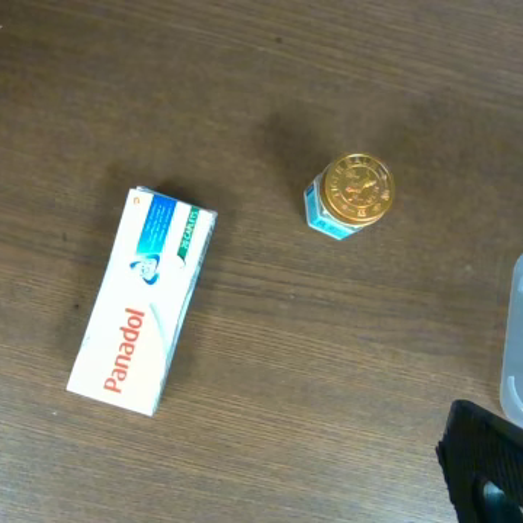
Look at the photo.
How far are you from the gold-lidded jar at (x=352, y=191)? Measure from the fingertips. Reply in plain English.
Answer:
Estimated at 19.0cm.
